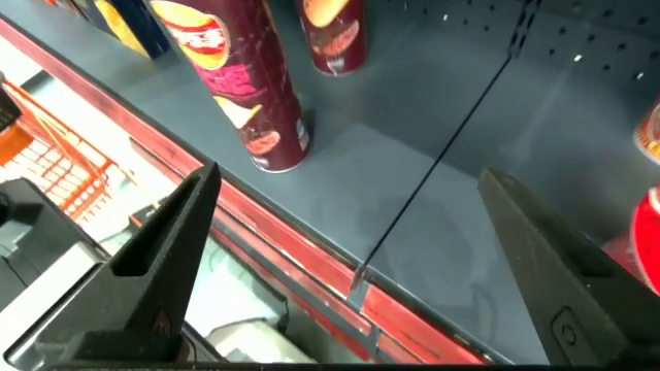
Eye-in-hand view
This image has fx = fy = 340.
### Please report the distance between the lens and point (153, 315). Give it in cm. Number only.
7.3

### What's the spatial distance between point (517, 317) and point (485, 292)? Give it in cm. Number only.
2.7

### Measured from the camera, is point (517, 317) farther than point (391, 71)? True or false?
False

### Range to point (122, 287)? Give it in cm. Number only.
7.2

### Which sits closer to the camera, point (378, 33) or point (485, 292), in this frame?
point (485, 292)

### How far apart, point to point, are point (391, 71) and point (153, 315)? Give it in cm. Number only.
37.0

